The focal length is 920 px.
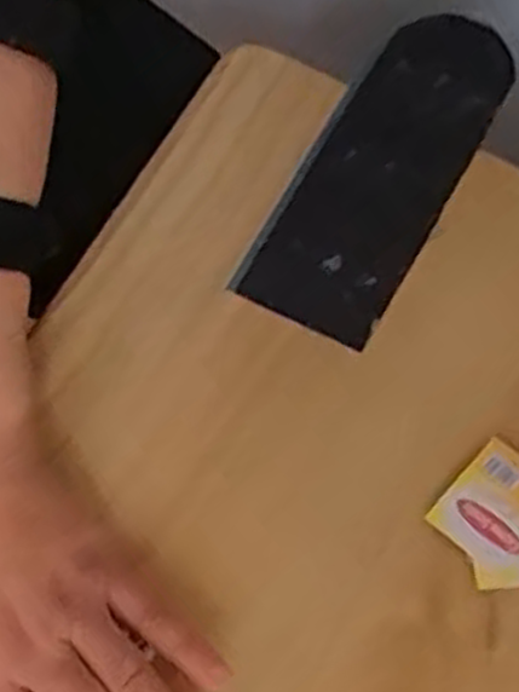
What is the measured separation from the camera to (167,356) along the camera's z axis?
0.374m

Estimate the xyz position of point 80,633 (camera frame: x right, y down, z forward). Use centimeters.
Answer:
(-5.9, 9.5, 29.4)

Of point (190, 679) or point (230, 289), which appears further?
point (230, 289)

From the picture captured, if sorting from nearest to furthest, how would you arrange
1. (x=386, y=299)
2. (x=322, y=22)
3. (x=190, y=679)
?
(x=190, y=679) → (x=386, y=299) → (x=322, y=22)

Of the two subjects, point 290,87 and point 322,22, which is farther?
point 322,22

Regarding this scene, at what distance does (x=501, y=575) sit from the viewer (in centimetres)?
34.1

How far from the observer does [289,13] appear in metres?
0.610

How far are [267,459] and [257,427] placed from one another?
0.044 ft

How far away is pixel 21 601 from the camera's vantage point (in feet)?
0.952

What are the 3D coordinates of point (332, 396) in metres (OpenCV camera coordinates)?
(0.028, 0.020, 0.371)

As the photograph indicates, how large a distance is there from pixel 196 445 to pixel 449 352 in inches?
4.21

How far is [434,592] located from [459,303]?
0.119 metres

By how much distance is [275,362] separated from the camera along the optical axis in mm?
375

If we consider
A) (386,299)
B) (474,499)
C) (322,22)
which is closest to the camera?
(474,499)

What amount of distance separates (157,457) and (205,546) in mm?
40

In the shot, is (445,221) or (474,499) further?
(445,221)

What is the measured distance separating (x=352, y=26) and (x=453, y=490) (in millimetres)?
336

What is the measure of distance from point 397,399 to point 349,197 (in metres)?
0.088

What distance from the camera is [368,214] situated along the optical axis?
397 mm

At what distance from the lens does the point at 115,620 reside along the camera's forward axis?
0.303 metres

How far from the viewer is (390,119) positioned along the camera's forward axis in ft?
1.345

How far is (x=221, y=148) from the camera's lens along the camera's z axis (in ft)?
1.298

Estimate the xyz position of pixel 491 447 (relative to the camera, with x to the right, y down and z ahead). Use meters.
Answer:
(0.088, 0.039, 0.361)
